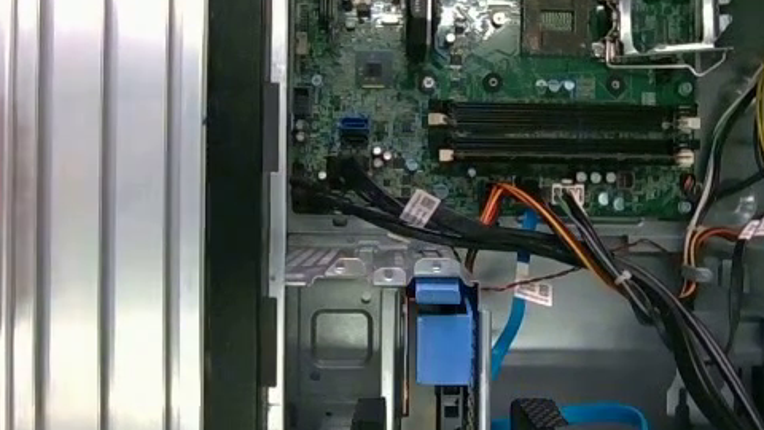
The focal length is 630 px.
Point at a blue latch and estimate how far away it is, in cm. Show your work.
Location: (444, 324)
Opposite edges: (443, 279), (443, 384)
Size in the image = 384 - 279 = 105 px
Physical size ≈ 4.0 cm
Distance from the camera = focal length × physical size / size in the image = 630 × 4.0 / 105 = 24.0 cm
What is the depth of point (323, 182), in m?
0.370
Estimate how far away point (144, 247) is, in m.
0.392
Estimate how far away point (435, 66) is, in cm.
38.1
